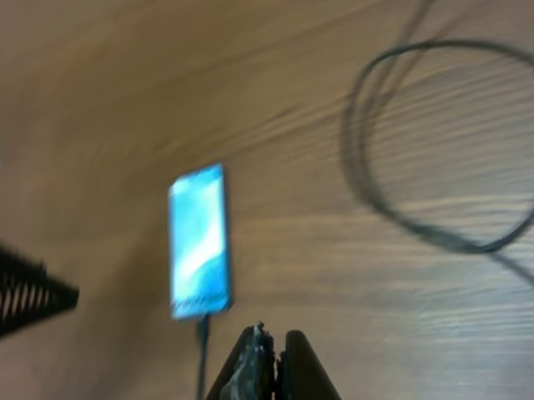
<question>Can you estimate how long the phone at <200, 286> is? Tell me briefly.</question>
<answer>Lengthwise, the phone at <200, 286> comes in at around 0.159 m.</answer>
